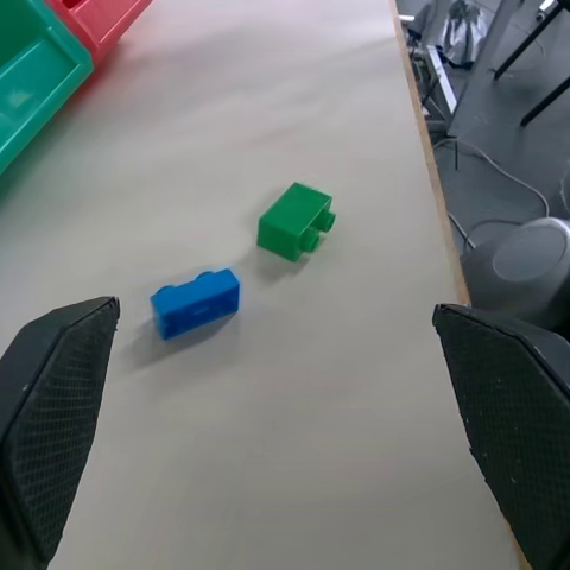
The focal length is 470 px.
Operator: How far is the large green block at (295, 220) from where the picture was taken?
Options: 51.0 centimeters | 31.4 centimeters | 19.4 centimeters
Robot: 19.4 centimeters
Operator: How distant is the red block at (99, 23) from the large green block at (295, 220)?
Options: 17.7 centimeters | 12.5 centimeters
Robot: 17.7 centimeters
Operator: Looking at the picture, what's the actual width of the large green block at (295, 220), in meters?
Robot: 0.024 meters
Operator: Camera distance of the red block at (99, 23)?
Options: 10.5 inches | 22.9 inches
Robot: 10.5 inches
